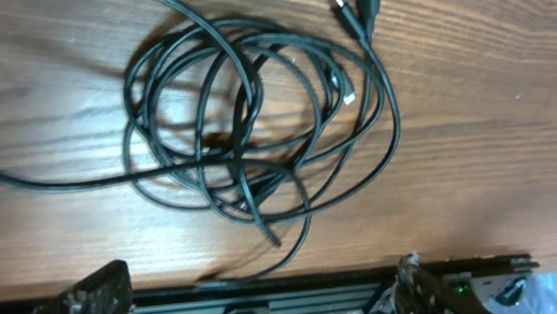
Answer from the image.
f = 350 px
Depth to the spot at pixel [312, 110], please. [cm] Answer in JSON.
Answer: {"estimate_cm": 24.1}
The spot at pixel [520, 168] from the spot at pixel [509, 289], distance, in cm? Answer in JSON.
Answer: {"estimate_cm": 23.2}
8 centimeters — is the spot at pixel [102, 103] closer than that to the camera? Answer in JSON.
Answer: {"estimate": false}
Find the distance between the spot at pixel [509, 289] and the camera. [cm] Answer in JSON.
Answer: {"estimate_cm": 48.7}
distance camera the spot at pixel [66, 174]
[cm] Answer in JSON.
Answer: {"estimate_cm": 22.4}
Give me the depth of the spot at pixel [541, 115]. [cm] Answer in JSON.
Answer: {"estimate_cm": 30.5}
